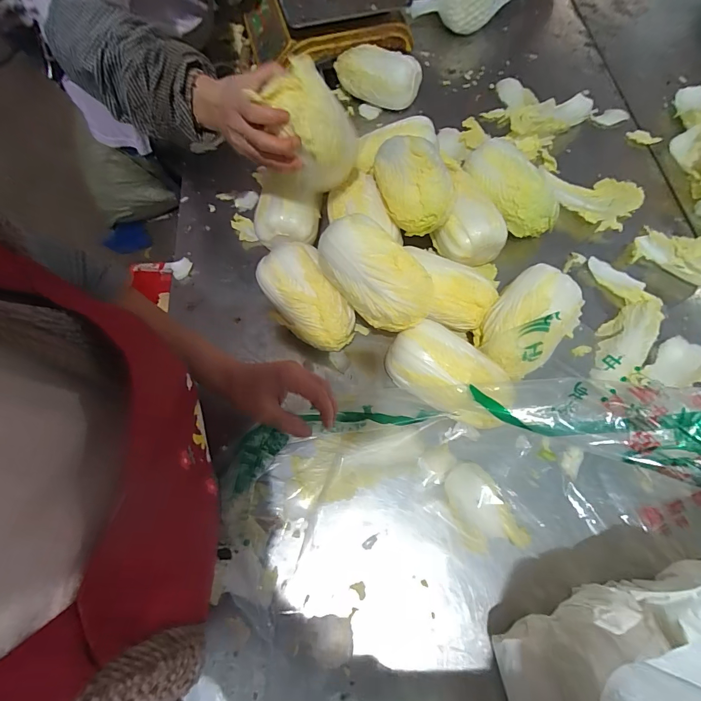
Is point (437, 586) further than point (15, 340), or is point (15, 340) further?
point (437, 586)

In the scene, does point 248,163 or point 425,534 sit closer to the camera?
point 425,534

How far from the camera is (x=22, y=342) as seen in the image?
0.195 metres

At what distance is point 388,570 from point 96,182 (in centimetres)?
188.1

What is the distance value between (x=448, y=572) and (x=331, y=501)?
0.170m

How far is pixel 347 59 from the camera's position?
774mm

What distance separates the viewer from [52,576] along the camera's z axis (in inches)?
7.38

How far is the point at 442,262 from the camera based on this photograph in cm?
57.1

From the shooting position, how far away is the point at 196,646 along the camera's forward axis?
0.232 m

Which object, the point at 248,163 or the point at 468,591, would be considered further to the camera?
the point at 248,163

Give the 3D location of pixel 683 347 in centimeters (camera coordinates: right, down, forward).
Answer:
(49.5, -0.4, 56.8)

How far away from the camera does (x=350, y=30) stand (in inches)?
30.01

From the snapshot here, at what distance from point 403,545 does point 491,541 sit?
0.111 meters

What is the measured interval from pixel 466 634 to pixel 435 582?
2.46 inches

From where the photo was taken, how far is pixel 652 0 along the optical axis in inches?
37.47

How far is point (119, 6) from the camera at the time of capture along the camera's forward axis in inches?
19.63

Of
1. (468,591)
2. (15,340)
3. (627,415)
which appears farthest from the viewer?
(468,591)

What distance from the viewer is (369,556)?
493mm

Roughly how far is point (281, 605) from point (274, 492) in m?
0.129

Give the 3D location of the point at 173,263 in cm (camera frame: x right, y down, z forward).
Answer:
(-30.7, -15.1, 66.2)

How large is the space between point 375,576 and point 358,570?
21mm

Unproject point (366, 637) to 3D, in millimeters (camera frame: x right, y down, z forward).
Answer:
(20, 343, 456)

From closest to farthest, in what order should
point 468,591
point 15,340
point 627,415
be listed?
1. point 15,340
2. point 627,415
3. point 468,591
